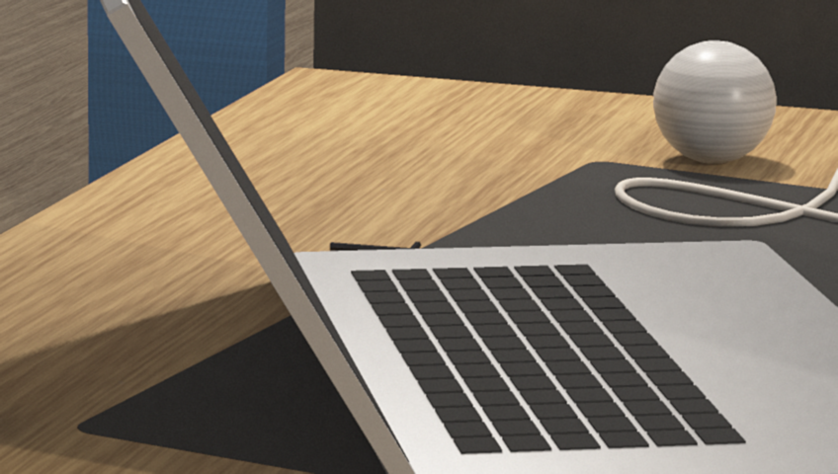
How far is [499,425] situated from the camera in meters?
1.212

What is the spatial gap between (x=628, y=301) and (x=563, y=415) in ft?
0.574

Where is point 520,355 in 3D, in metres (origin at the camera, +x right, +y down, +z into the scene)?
(0.042, 0.049, 1.303)

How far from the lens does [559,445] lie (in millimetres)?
1189

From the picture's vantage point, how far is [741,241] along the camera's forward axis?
1.500 meters

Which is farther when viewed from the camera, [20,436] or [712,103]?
[712,103]

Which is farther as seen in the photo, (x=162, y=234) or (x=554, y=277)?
(x=162, y=234)

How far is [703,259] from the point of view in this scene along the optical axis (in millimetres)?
1466

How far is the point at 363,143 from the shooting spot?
1744 millimetres

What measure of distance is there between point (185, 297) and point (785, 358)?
0.286 m

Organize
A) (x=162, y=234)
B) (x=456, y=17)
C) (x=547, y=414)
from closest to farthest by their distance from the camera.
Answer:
(x=547, y=414) → (x=162, y=234) → (x=456, y=17)

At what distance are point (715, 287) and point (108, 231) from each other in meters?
0.314

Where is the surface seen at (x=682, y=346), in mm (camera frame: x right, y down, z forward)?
(111, 46, 1326)

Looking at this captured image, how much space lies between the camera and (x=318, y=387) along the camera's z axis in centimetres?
129.8

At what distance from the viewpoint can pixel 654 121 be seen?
1815 millimetres

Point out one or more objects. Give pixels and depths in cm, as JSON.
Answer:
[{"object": "laptop", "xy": [543, 337], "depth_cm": 133.1}]

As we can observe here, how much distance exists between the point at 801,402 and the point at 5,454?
1.036ft

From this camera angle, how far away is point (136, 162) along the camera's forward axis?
168.8 cm
